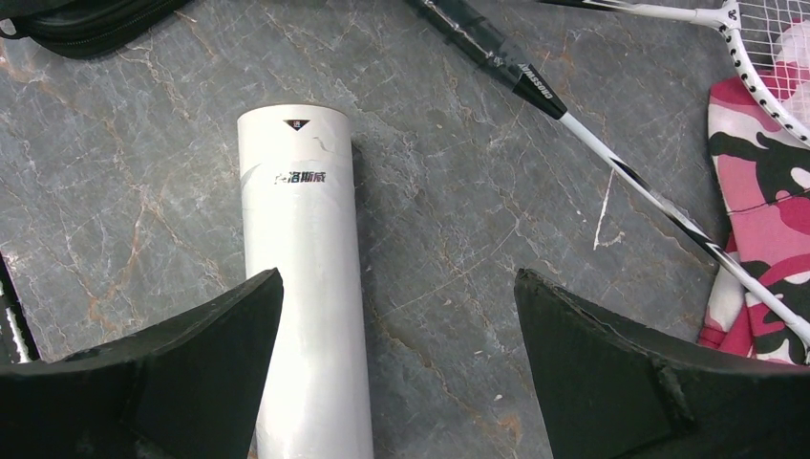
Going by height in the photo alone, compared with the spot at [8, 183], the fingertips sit lower.
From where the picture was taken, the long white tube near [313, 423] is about 215 millimeters away.
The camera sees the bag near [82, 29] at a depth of 261 millimeters.
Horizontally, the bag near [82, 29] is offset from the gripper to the left.
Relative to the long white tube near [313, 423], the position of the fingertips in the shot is higher.
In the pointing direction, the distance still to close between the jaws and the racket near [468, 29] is 164 millimeters.
